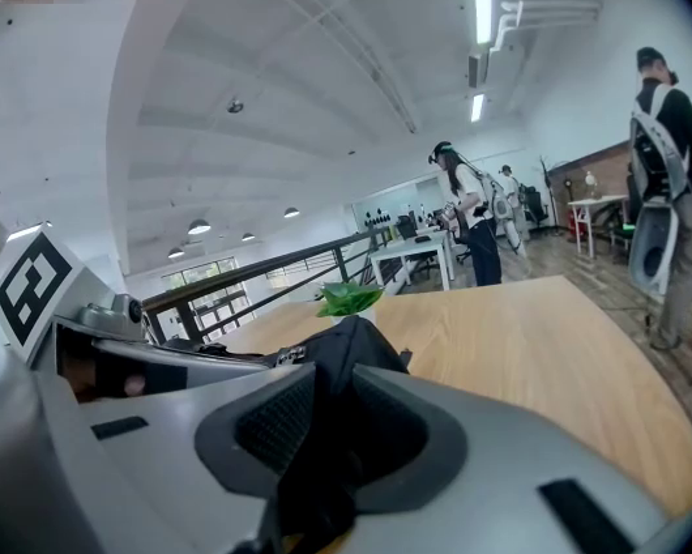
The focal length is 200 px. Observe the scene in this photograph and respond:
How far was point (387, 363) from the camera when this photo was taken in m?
0.129

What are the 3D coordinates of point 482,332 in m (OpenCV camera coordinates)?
(0.279, 0.113, 0.356)

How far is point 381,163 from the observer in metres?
5.515

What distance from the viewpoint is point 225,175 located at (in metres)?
4.097

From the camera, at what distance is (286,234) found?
6.257m

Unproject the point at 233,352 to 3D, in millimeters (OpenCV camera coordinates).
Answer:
(-382, 260, 591)

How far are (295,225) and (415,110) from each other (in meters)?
4.723

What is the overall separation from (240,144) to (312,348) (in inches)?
193.20

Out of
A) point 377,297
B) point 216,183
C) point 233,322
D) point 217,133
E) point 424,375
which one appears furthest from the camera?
point 216,183

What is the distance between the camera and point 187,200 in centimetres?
404.8

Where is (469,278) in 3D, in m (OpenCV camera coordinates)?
(1.829, 0.035, 2.695)

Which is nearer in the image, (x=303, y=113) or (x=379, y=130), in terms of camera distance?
(x=303, y=113)

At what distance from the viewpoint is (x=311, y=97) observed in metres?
2.770

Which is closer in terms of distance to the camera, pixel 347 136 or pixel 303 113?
pixel 303 113

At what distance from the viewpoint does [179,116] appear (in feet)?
6.540

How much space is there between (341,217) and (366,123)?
9.218ft

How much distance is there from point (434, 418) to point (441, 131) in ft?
21.104

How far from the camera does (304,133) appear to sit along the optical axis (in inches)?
154.04

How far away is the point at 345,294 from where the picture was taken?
44.1 cm

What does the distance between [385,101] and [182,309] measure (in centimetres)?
489.2

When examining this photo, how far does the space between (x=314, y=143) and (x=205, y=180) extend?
286.4cm

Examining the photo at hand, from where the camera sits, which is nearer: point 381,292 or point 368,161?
point 381,292

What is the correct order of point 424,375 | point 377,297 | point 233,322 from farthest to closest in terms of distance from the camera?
point 233,322, point 377,297, point 424,375
